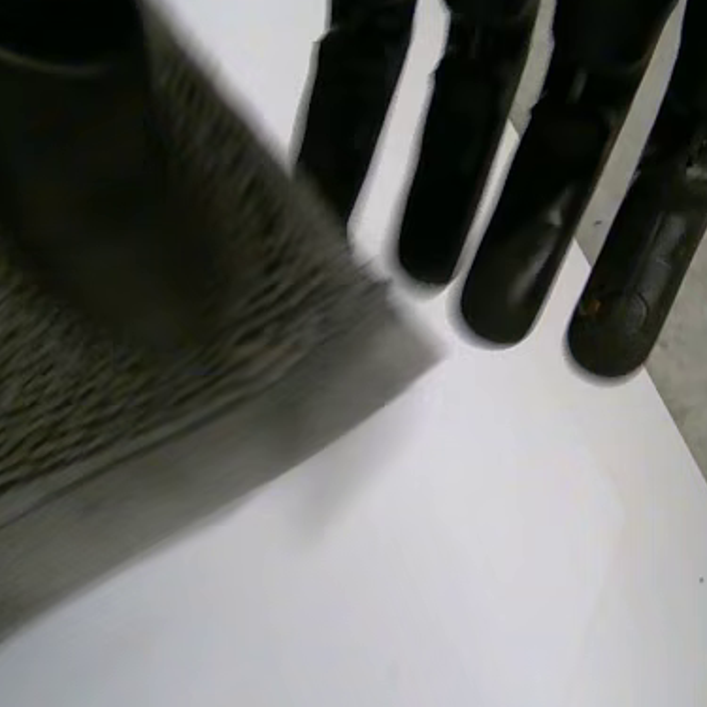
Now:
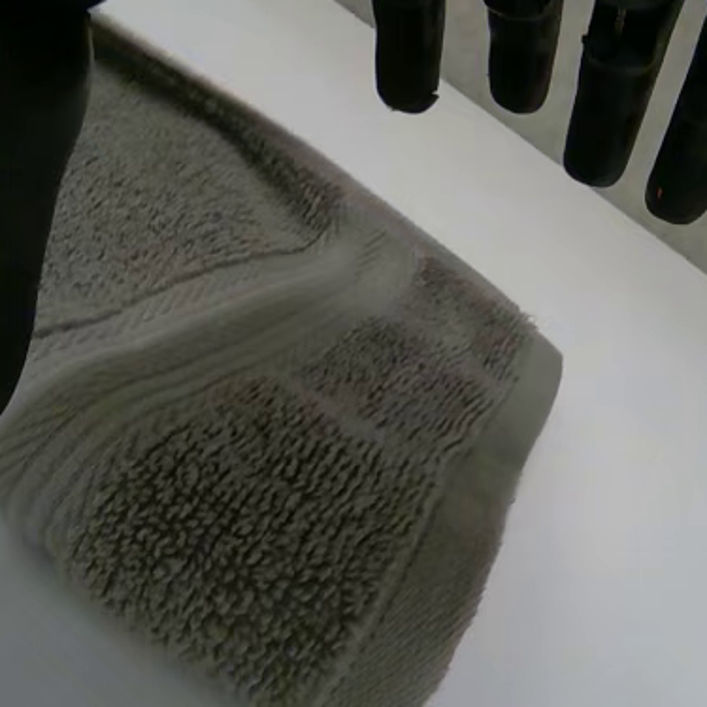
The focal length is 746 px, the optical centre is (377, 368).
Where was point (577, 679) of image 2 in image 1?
out of view
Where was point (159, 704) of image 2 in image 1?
out of view
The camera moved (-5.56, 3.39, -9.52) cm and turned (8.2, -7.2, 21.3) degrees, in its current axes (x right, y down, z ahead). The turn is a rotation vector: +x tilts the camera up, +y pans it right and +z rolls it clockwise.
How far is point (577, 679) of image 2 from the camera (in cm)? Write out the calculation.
Match in image 1: out of view, so can't triangulate
Estimated depth: about 19.0 cm
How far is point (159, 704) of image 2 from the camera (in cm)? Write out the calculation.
Match in image 1: out of view, so can't triangulate
Estimated depth: about 13.3 cm
